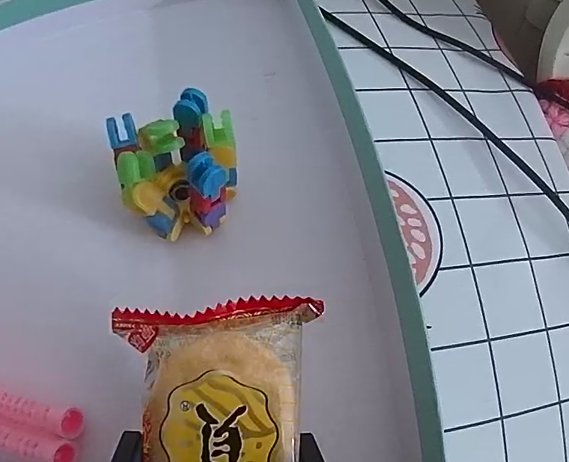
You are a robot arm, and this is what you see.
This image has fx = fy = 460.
Prompt: Tell which is farther away: pixel (215, 268) or pixel (202, 318).
A. pixel (202, 318)
B. pixel (215, 268)
Response: B

Prompt: Estimate how far from the lens pixel (505, 42) is.
A. 110 millimetres
B. 471 millimetres
C. 973 millimetres
D. 228 millimetres
Response: D

Prompt: Q: distance between pixel (401, 145) and pixel (202, 318)?
A. 261 millimetres
B. 562 millimetres
C. 56 millimetres
D. 122 millimetres
Response: D

Prompt: Measured from the camera, is pixel (158, 238) farther than pixel (401, 145)?
A. No
B. Yes
Response: A

Prompt: What's the camera depth reading for pixel (500, 378)?
A. 439 millimetres
B. 258 millimetres
C. 151 millimetres
D. 747 millimetres
Response: C

Prompt: Report the depth value at pixel (305, 282).
A. 809 millimetres
B. 470 millimetres
C. 158 millimetres
D. 273 millimetres
Response: C

Prompt: Measure pixel (500, 378) to pixel (158, 238), straight line.
A. 137 millimetres
B. 278 millimetres
Response: A

